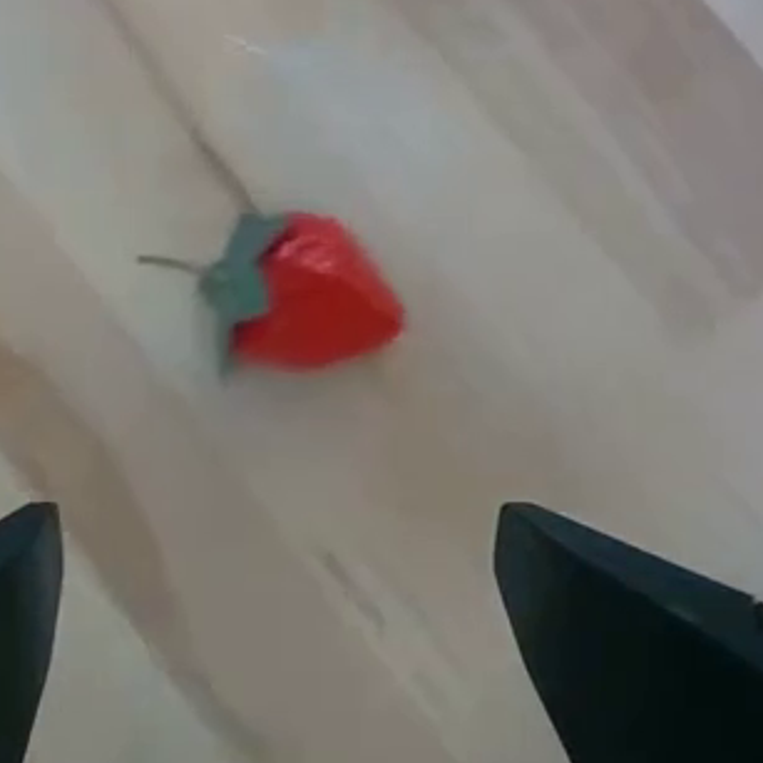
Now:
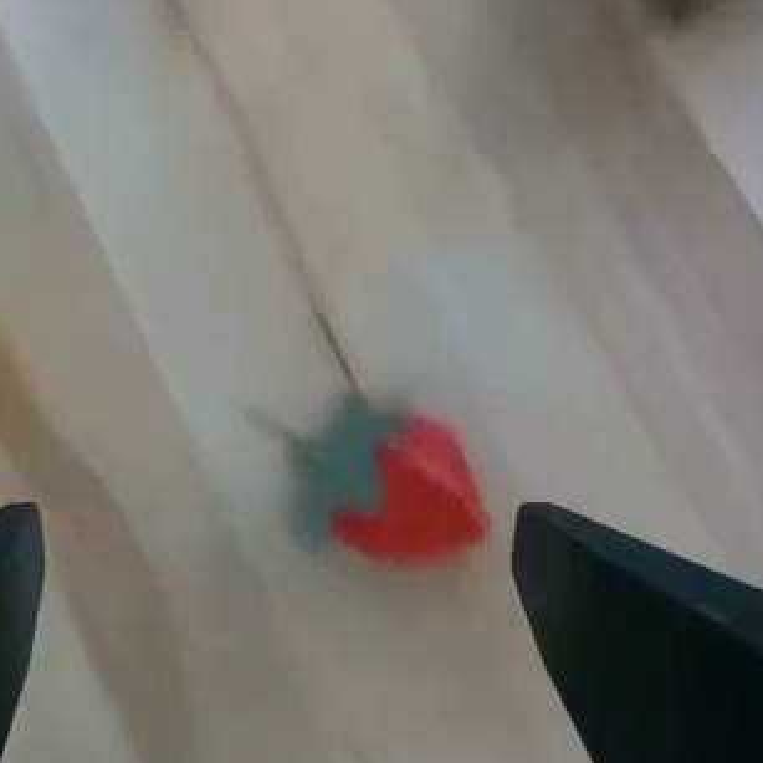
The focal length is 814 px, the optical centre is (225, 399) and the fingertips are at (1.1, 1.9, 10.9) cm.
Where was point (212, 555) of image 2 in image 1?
[147, 402]
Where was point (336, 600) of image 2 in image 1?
[273, 418]
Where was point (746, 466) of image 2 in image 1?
[654, 195]
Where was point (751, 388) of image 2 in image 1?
[647, 111]
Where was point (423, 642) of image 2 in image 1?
[365, 440]
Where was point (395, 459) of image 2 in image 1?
[281, 263]
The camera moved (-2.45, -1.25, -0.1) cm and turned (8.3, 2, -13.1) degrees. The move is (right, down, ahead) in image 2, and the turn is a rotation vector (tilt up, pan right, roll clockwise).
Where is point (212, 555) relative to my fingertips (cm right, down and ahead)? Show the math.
Same point in image 1: (147, 402)
Lens distortion: small
With the camera's turn undone = (147, 402) rotated by (-8.3, -2, 13.1) degrees = (105, 499)
Disparity in x = 105 - 212 = -107 px
Pixels from centre = 105 - 225 = -120 px
Depth = (focal length × move right - pixels from centre × move ahead) / disparity = (814 × (-2.45) - (-120) × (-0.1)) / (-107) = (-1994.3 - 12) / (-107) = -2006.3 / (-107) = 18.8 cm
Right of the camera = (x - centre x) × depth / focal length = (212 - 225) × 18.8 / 814 = -0.3 cm
Down from the camera = (y - centre y) × depth / focal length = (555 - 399) × 18.8 / 814 = 3.6 cm
From the fingertips = (right, down, depth) - fingertips = (-0.3, 3.6, 18.8) - (1.1, 1.9, 10.9) = (-1.4, 1.7, 7.9) cm
Would closing now pinch that exact spot? no
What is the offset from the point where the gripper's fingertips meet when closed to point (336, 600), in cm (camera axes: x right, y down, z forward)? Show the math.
Same point in image 1: (273, 418)
Lens distortion: small
With the camera's turn undone = (273, 418) rotated by (-8.3, -2, 13.1) degrees = (226, 543)
Disparity in x = 226 - 336 = -110 px
Pixels from centre = 226 - 225 = 1 px
Depth = (focal length × move right - pixels from centre × move ahead) / disparity = (814 × (-2.45) - 1 × (-0.1)) / (-110) = (-1994.3 - (-0.1)) / (-110) = -1994.2 / (-110) = 18.1 cm
Right of the camera = (x - centre x) × depth / focal length = (336 - 225) × 18.1 / 814 = 2.5 cm
Down from the camera = (y - centre y) × depth / focal length = (600 - 399) × 18.1 / 814 = 4.5 cm
From the fingertips = (right, down, depth) - fingertips = (2.5, 4.5, 18.1) - (1.1, 1.9, 10.9) = (1.4, 2.6, 7.2) cm
Would closing now pinch that exact spot? no
